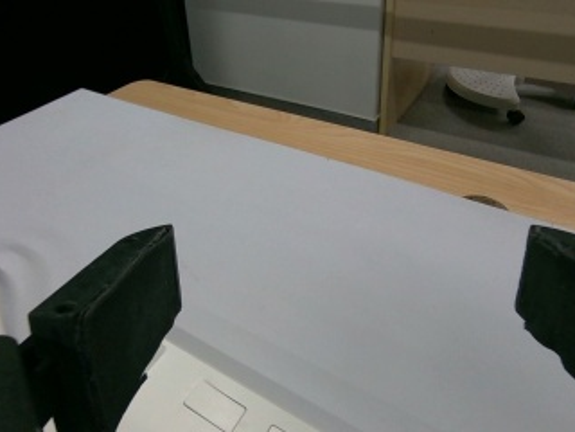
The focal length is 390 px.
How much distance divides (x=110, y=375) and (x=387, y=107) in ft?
4.914

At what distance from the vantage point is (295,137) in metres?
0.454

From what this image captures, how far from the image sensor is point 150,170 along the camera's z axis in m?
0.397

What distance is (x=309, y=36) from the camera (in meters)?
1.415

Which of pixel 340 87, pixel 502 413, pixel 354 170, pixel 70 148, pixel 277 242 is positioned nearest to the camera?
pixel 502 413

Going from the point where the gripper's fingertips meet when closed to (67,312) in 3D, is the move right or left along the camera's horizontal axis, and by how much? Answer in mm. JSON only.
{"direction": "left", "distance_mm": 51}

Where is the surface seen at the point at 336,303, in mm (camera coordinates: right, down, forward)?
(33, 58, 257)

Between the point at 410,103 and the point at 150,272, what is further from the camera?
the point at 410,103

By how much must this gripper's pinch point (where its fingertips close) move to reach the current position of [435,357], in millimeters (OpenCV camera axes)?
(71, 74, 110)

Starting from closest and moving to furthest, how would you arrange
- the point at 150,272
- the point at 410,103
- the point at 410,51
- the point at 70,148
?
the point at 150,272, the point at 70,148, the point at 410,51, the point at 410,103

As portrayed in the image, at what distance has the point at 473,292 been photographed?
0.251m

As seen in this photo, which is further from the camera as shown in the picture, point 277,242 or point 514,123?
point 514,123

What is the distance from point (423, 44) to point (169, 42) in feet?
2.591

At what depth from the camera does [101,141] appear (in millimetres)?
450

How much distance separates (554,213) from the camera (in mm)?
323

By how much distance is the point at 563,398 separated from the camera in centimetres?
19.6

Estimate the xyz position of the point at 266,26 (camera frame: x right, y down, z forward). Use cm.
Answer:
(-7.6, -72.0, 148.5)

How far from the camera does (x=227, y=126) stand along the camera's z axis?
48.8cm

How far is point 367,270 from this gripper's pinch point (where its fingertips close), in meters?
0.170

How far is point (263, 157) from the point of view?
1.297ft

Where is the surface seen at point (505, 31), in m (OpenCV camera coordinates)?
(0.644, -0.544, 1.106)

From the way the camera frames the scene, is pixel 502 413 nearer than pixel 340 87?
Yes

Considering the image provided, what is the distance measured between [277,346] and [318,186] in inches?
6.29

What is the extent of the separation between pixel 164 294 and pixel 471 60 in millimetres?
1373

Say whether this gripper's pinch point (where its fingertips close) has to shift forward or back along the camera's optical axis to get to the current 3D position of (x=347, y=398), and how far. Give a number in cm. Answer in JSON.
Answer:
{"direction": "forward", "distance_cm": 9.8}

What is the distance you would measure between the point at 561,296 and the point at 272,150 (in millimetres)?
344
